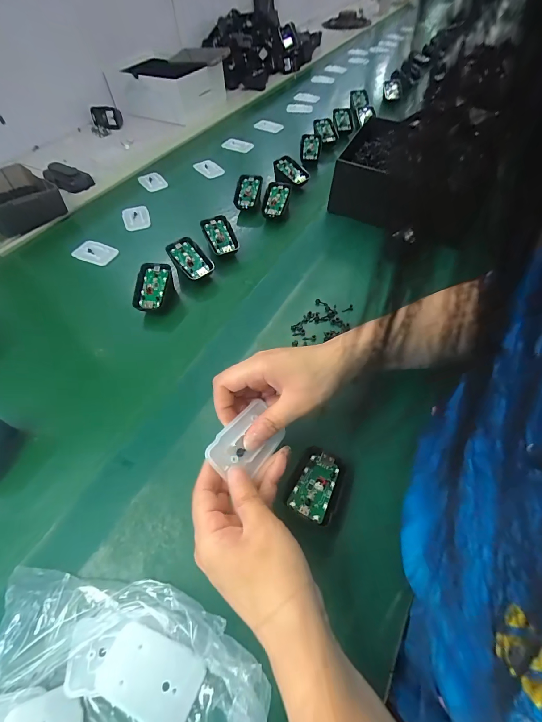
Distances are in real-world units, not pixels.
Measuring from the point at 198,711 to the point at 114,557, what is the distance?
0.405 feet

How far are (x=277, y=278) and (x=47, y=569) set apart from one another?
16.52 inches

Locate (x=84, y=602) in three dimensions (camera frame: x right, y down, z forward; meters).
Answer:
(-0.149, 0.193, 0.249)

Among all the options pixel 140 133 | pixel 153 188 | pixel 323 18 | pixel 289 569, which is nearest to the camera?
pixel 289 569

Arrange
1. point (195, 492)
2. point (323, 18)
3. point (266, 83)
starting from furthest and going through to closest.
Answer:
point (323, 18) > point (266, 83) > point (195, 492)

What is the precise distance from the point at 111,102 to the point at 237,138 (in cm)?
35.3

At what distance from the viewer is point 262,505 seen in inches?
8.37

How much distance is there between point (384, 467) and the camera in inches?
12.43

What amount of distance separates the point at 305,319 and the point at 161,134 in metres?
0.704

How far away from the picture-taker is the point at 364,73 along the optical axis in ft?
3.510

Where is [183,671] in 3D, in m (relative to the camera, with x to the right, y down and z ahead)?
(-0.064, 0.225, 0.226)

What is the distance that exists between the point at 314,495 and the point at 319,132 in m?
0.745

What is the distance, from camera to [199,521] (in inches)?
8.09

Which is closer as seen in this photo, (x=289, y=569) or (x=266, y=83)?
(x=289, y=569)

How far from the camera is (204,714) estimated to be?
0.715 feet

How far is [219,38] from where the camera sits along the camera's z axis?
93.2cm

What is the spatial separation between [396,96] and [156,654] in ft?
3.907

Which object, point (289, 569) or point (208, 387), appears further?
point (208, 387)

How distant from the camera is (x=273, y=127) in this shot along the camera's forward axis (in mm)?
774

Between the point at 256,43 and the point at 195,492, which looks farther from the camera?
the point at 256,43

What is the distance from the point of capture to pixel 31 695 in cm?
21.7

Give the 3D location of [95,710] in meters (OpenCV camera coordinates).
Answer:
(-0.123, 0.245, 0.218)

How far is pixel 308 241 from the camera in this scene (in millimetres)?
528
